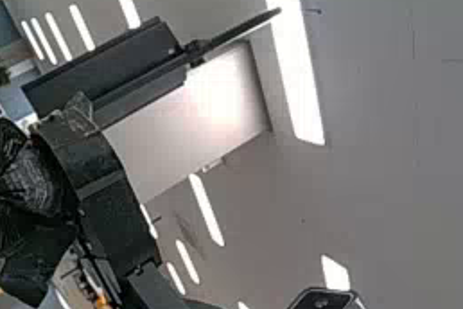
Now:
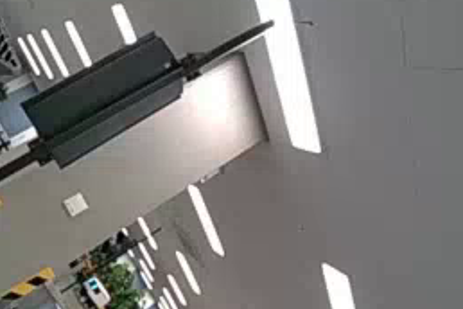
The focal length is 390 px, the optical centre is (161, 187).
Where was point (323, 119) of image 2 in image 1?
[328, 110]
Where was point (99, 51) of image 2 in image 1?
[103, 35]
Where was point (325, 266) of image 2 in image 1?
[325, 259]
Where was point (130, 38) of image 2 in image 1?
[134, 23]
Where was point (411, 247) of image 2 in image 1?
[412, 241]
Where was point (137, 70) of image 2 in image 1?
[140, 55]
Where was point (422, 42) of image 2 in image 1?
[432, 32]
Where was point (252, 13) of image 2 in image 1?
[259, 0]
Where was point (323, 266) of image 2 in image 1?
[323, 259]
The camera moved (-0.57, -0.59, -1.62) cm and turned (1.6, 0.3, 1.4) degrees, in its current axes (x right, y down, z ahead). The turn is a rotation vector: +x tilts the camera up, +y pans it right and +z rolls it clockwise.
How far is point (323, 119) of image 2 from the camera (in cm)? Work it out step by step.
Same point in image 1: (328, 110)
Lens distortion: small
Corrected for the turn = (328, 110) rotated by (-1.6, -0.3, -1.4) degrees = (323, 117)
Disparity in y = 117 − 119 = -2 px, too small to triangulate
Depth by eye ≈ 235.5 cm
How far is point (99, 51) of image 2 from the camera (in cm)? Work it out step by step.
Same point in image 1: (103, 35)
Lens distortion: small
Corrected for the turn = (103, 35) rotated by (-1.6, -0.3, -1.4) degrees = (98, 49)
Disparity in y = 49 − 51 = -2 px, too small to triangulate
Depth by eye ≈ 567.6 cm
